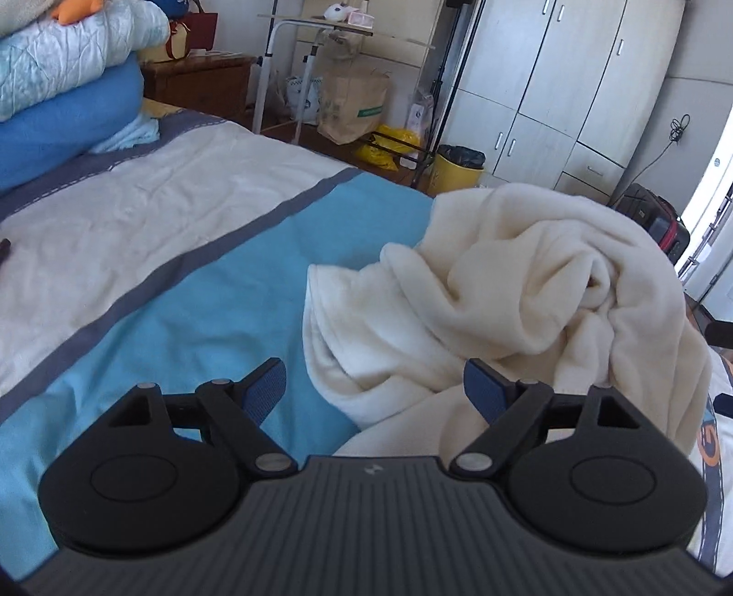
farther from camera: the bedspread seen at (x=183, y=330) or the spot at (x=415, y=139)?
I think the spot at (x=415, y=139).
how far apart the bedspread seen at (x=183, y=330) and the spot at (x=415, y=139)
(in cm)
Around 163.0 cm.
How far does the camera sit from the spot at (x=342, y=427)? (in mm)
Its depth is about 233 mm.
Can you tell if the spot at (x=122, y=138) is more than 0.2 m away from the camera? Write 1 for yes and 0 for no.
1
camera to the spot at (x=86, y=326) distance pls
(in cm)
22.5 cm, roughly.
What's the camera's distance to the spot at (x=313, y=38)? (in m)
The camera is 1.492 m from the spot at (x=313, y=38).
